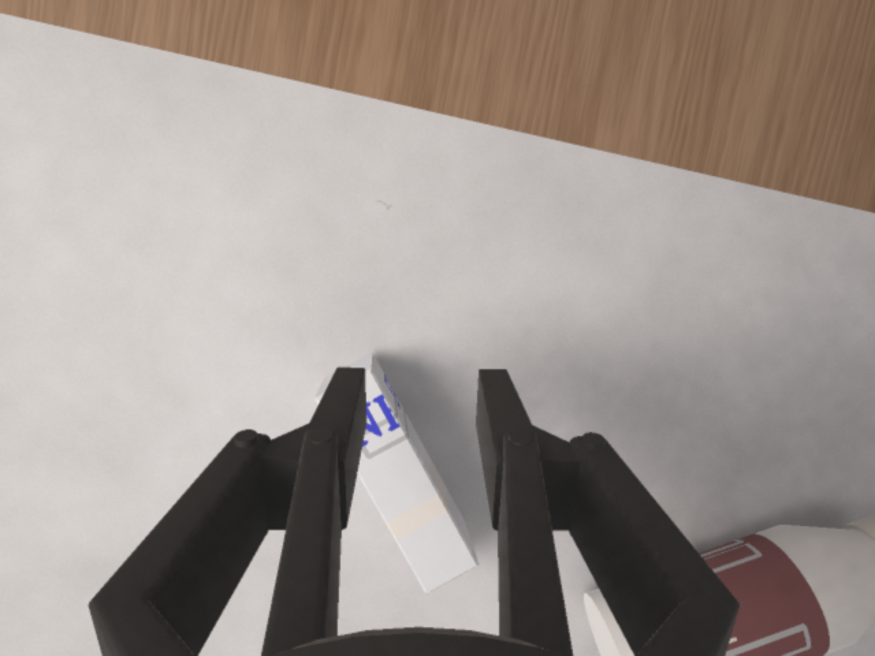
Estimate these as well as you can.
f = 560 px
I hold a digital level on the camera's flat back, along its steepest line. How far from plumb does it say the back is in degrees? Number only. 82
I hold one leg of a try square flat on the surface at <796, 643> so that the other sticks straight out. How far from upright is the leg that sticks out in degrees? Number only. 3
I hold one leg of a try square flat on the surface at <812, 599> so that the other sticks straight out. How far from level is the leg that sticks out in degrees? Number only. 62
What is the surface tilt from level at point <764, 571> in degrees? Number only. 61
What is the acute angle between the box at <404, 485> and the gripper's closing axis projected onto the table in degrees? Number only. 62
